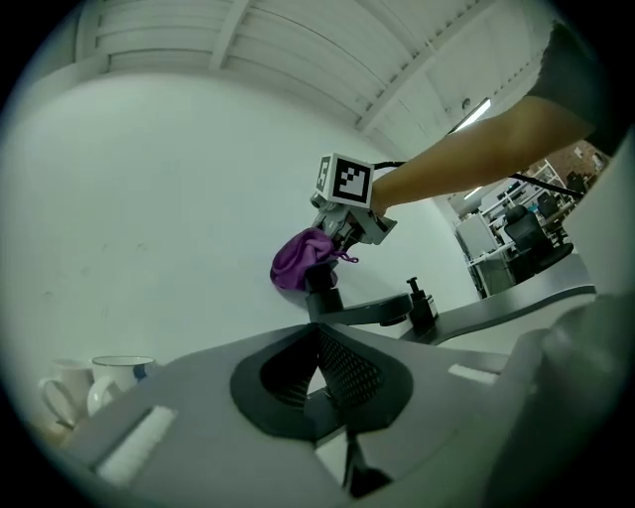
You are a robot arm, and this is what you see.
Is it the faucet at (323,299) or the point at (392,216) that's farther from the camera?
point at (392,216)
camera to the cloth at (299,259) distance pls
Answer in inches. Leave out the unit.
8.4
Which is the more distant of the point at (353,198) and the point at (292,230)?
point at (292,230)
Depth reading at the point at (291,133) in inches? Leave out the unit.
22.3
